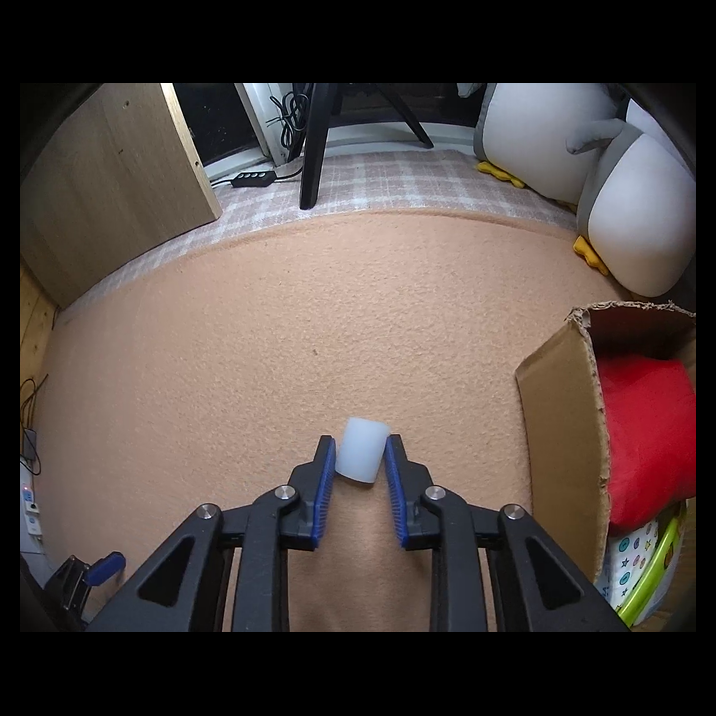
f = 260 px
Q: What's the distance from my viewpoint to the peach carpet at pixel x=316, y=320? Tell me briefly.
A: It's about 153 mm away.
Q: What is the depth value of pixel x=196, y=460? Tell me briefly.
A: Somewhere near 137 mm.
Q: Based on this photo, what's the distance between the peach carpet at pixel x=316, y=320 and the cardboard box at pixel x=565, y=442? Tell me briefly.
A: approx 145 mm
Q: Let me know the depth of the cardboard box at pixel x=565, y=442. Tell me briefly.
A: Approximately 77 mm.
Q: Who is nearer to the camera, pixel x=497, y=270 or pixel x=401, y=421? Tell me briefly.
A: That's pixel x=401, y=421.
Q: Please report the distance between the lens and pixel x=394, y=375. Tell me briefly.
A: Roughly 137 mm from the viewpoint.
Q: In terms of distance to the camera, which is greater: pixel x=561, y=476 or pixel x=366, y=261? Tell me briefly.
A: Pixel x=366, y=261.
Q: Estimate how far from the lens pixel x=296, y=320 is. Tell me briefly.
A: Close to 155 mm.
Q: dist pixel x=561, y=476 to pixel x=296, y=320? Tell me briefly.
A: They're about 163 mm apart.
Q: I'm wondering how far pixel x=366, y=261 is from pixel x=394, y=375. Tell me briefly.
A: Close to 82 mm.
